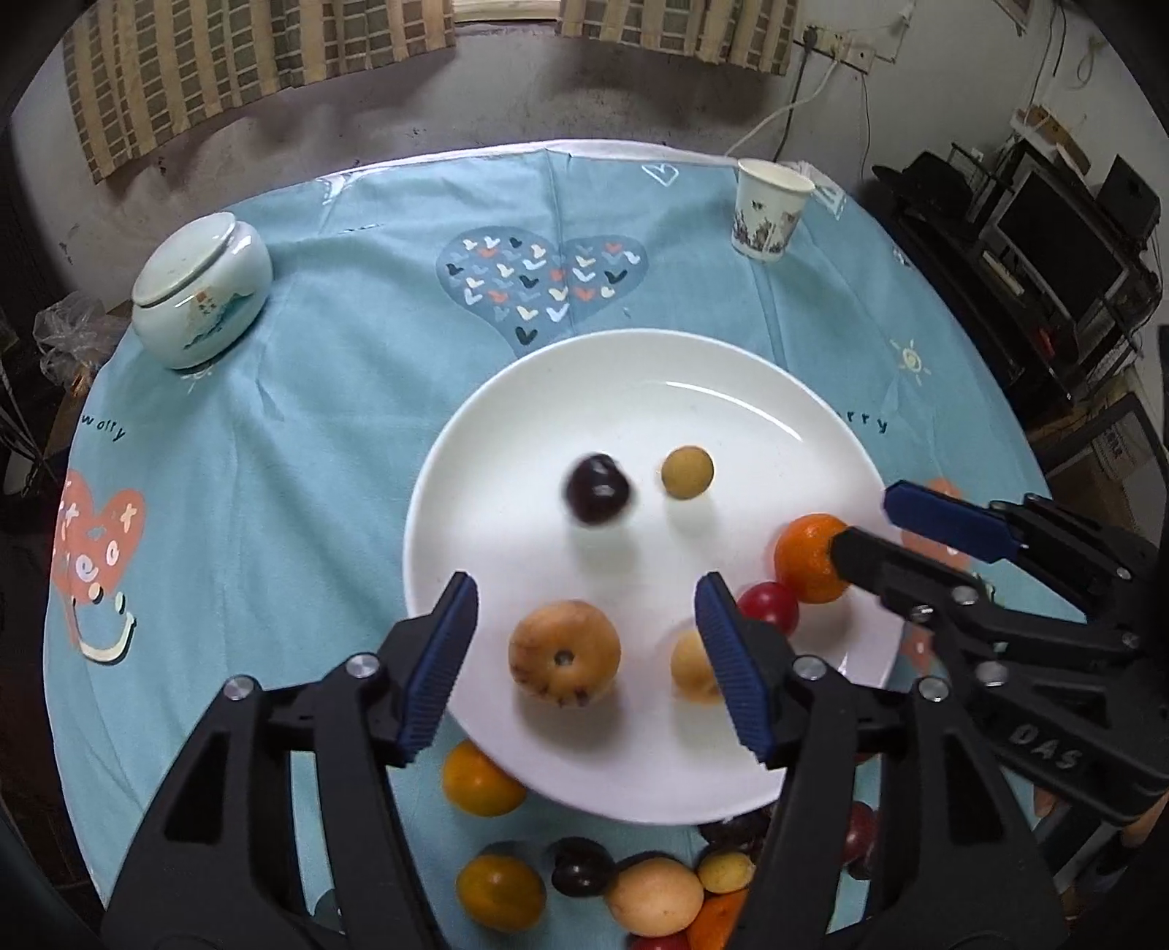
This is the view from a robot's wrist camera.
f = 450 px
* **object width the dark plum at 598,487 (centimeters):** 3.2
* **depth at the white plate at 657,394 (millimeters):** 258
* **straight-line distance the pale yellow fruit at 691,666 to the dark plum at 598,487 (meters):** 0.091
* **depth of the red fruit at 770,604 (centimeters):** 18.3
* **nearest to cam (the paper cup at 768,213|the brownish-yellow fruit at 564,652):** brownish-yellow fruit
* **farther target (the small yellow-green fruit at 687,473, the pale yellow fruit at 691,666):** small yellow-green fruit
